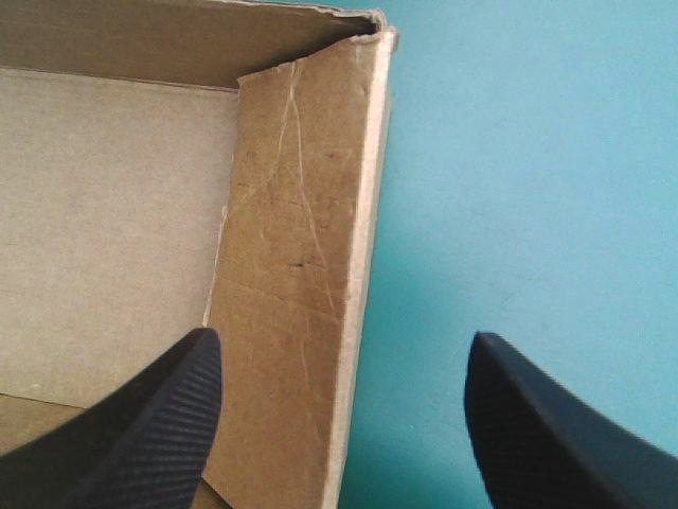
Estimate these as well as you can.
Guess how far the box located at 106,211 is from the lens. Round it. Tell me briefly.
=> Its depth is about 26 cm.
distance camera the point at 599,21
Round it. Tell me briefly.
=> I'd estimate 26 cm.
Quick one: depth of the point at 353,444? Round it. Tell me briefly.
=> The point at 353,444 sits about 27 cm away.
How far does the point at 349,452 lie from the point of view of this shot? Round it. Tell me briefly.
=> Maybe 27 cm.
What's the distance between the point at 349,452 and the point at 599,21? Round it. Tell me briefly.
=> approx 25 cm
